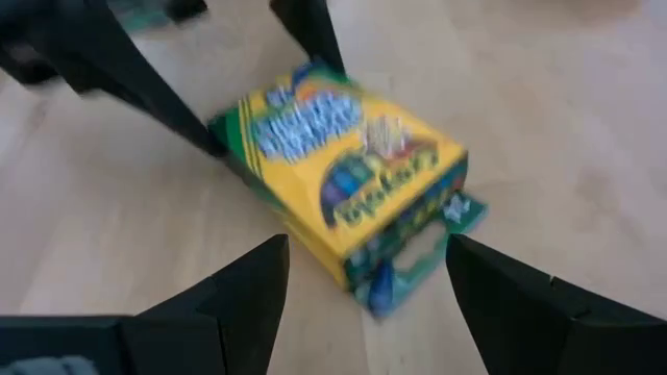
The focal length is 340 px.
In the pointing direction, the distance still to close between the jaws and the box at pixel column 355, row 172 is 3.6 cm.
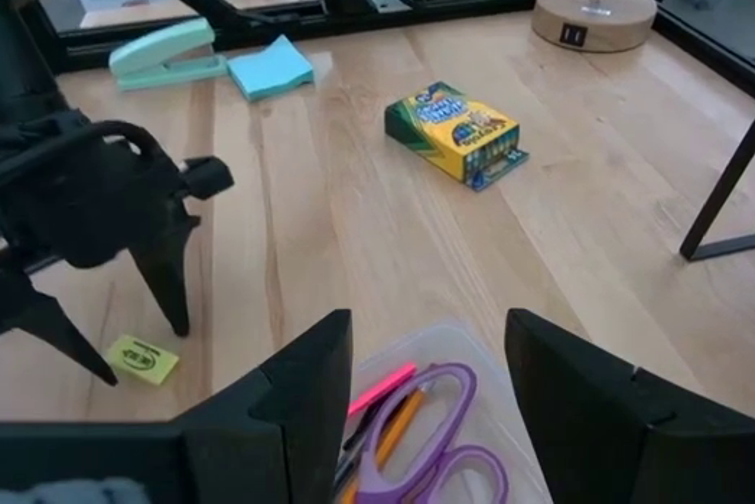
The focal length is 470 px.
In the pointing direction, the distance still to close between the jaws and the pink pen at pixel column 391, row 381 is 11.9 cm.
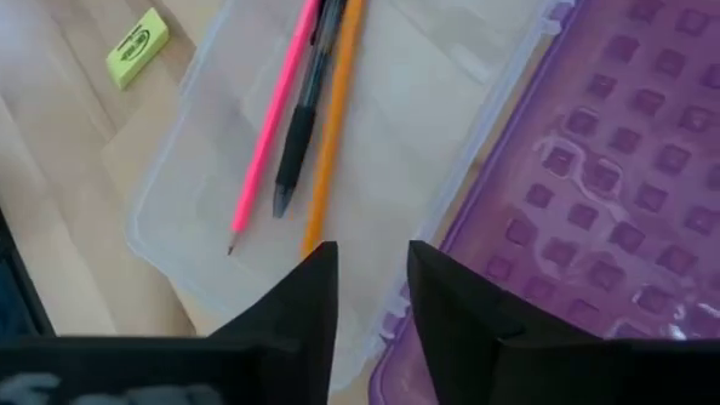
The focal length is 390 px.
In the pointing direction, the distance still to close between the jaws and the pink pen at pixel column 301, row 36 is 11.7 cm.
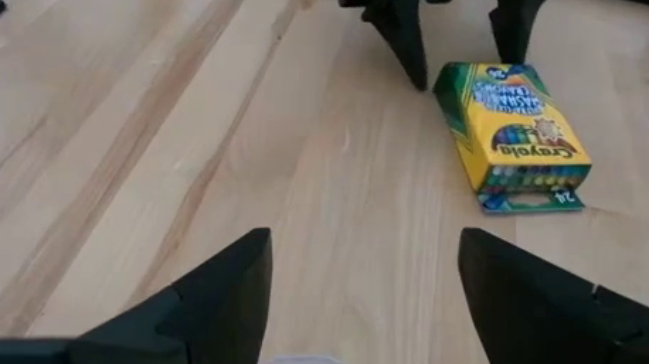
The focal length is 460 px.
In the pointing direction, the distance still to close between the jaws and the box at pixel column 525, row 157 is 16.5 cm.
